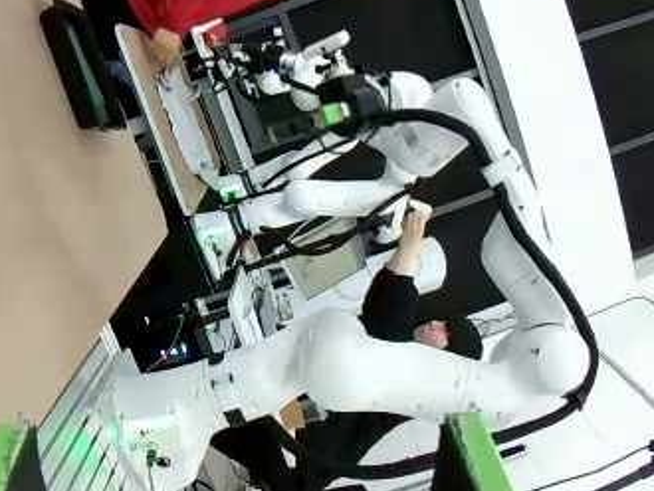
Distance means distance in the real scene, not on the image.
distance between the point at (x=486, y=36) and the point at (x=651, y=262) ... 7.2 feet
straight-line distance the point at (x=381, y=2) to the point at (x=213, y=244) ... 10.9 feet
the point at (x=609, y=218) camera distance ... 16.7 feet
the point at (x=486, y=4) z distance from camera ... 15.3 feet
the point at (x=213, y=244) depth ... 7.1 feet
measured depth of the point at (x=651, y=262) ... 17.4 feet
